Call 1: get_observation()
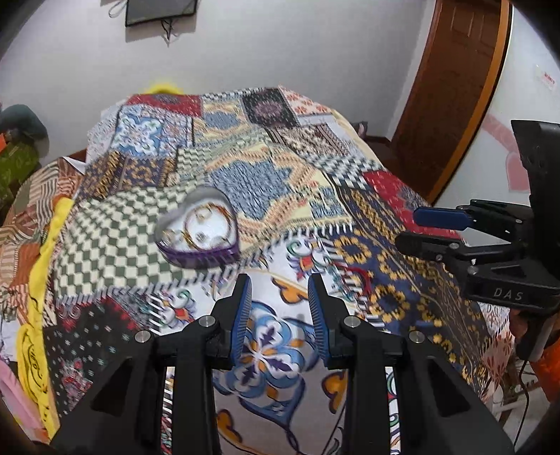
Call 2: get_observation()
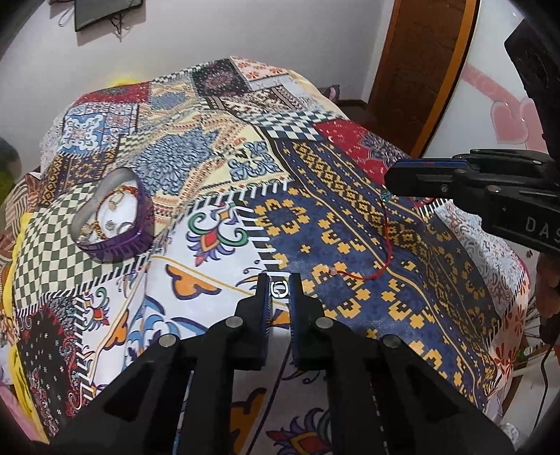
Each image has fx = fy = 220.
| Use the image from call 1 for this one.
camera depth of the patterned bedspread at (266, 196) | 0.30 metres |
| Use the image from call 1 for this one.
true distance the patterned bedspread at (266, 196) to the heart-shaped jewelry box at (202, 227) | 0.10 metres |
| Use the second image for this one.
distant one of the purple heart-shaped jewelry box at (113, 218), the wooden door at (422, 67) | the wooden door |
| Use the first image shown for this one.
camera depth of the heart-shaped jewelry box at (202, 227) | 0.24 metres |
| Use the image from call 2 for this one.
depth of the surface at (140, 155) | 0.24 metres |
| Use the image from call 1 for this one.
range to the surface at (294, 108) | 0.64 metres |
